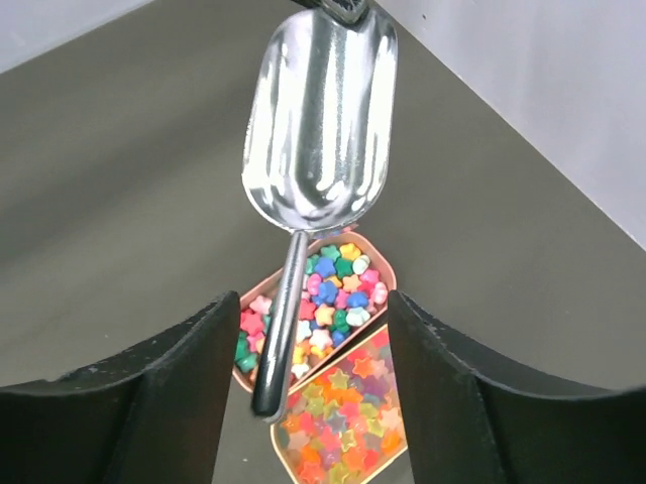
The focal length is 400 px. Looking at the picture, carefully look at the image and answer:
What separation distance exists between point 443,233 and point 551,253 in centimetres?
13.2

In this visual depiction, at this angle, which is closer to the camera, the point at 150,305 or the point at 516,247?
the point at 150,305

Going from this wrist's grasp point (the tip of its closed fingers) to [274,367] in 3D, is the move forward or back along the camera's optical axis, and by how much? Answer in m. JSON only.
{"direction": "back", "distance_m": 0.029}

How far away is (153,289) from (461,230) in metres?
0.365

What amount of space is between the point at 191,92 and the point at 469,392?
0.557 meters

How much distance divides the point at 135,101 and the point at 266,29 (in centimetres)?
21.5

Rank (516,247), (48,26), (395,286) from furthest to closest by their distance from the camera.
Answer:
(48,26) → (516,247) → (395,286)

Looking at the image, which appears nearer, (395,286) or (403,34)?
(395,286)

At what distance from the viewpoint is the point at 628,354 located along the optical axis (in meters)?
0.434

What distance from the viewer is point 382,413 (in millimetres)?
385

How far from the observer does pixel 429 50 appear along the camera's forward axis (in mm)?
576

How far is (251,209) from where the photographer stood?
1.563ft

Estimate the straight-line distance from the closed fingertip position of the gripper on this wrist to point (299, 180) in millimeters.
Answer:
45

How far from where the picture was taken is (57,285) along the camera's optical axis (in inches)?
17.17

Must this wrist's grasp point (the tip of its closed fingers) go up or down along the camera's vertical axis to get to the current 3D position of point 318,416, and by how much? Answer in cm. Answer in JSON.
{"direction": "down", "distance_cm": 14.7}

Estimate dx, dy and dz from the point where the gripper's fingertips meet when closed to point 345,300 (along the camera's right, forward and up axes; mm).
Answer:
(28, 272, -39)

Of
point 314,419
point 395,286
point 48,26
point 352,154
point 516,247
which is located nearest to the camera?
point 352,154

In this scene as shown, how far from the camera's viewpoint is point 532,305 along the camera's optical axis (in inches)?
17.70

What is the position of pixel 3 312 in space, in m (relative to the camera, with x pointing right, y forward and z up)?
(-0.347, 0.425, -0.073)

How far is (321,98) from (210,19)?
0.527 meters

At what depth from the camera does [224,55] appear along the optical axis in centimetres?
55.5

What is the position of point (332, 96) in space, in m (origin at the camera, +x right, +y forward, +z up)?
(0.004, 0.161, 0.061)

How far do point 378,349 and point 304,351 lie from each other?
0.077 m

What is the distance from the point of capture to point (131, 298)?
435 millimetres

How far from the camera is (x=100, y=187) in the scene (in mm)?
479

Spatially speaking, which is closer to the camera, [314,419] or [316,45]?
[316,45]

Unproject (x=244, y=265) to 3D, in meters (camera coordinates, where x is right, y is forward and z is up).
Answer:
(-0.089, 0.452, -0.023)
